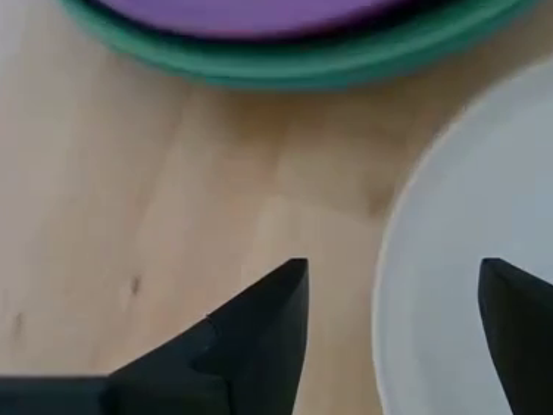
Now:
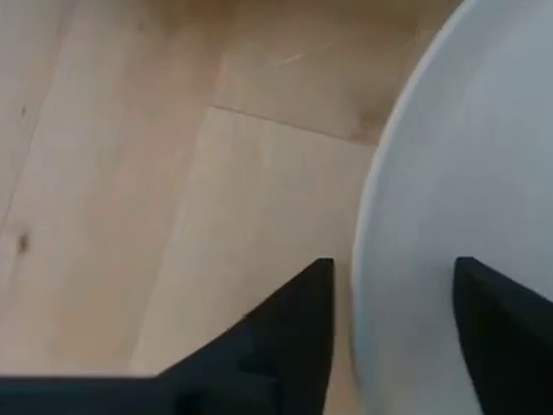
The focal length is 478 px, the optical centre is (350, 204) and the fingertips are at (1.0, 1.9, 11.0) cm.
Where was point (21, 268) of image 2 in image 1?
[134, 303]
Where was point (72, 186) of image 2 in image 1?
[172, 247]
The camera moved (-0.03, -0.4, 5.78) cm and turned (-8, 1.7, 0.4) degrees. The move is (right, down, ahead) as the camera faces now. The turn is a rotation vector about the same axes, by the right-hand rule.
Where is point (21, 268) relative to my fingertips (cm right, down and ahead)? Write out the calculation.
In image 1: (134, 303)
Lens distortion: small
With the camera's turn undone = (134, 303) rotated by (8, -1.7, -0.4) degrees = (121, 237)
Shift in x = 121 - 21 = 100 px
Pixels from centre = 121 - 350 = -229 px
Depth = (focal length × move right - pixels from centre × move ahead) / shift = (478 × (-0.03) - (-229) × 5.78) / 100 = (-14.34 - (-1323.62)) / 100 = 1309.28 / 100 = 13.1 cm
Right of the camera ≈ -9.2 cm
Down from the camera ≈ 1.8 cm
Offset = (right, down, depth) - fingertips = (-9.2, 1.8, 13.1) - (1.0, 1.9, 11.0) = (-10.2, -0.1, 2.1) cm
Between the fingers? no
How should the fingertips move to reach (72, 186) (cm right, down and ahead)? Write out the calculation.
In image 1: (172, 247)
Lens distortion: small
With the camera's turn undone = (172, 247) rotated by (8, -1.7, -0.4) degrees = (156, 182)
Shift in x = 156 - 72 = 84 px
Pixels from centre = 156 - 350 = -194 px
Depth = (focal length × move right - pixels from centre × move ahead) / shift = (478 × (-0.03) - (-194) × 5.78) / 84 = (-14.34 - (-1121.32)) / 84 = 1106.98 / 84 = 13.2 cm
Right of the camera = (x - centre x) × depth / focal length = (72 - 350) × 13.2 / 478 = -7.7 cm
Down from the camera = (y - centre y) × depth / focal length = (186 - 204) × 13.2 / 478 = -0.5 cm
Offset = (right, down, depth) - fingertips = (-7.7, -0.5, 13.2) - (1.0, 1.9, 11.0) = (-8.7, -2.4, 2.2) cm
Between the fingers? no
